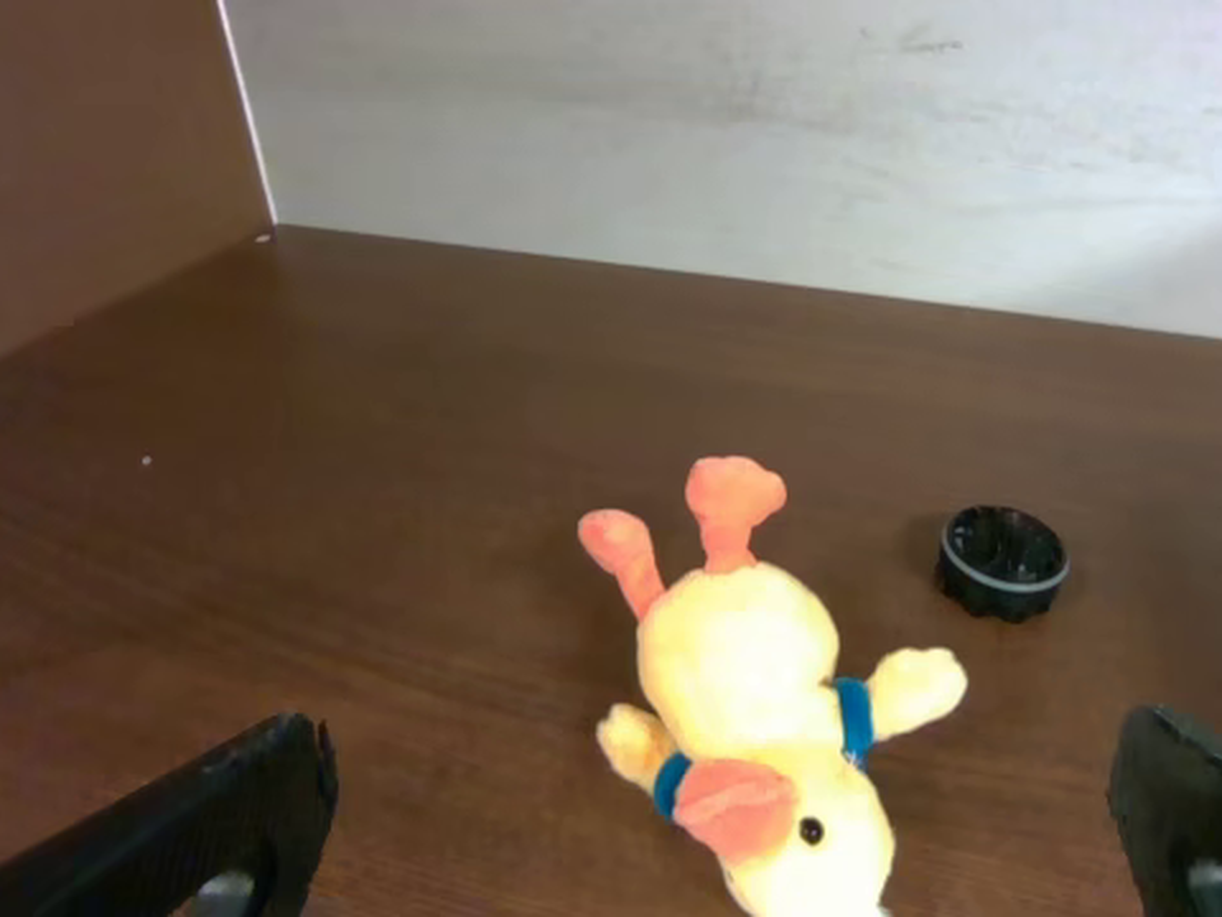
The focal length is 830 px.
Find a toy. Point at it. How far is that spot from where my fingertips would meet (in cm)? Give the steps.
Where the fingertips would meet: at (721, 754), depth ≈ 9.5 cm
Toy: at (744, 760), depth ≈ 23.5 cm
Ahead = object depth - fingertip depth = 23.5 - 9.5 = 14.0 cm
Right of the fingertips ≈ 0.5 cm
Down from the fingertips ≈ 5.1 cm
Distance = sqrt(ahead^2 + right^2 + down^2) = sqrt(14.0^2 + 0.5^2 + 5.1^2) = 14.9 cm
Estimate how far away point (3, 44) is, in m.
0.480
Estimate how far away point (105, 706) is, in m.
0.293
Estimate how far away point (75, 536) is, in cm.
36.9
